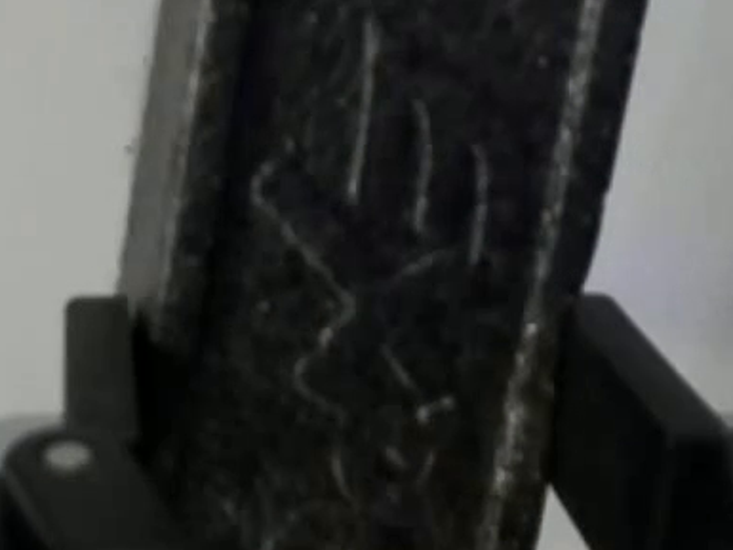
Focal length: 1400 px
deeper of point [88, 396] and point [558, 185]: point [558, 185]
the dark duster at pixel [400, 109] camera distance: 0.160 meters
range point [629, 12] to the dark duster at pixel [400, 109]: 0.028 meters
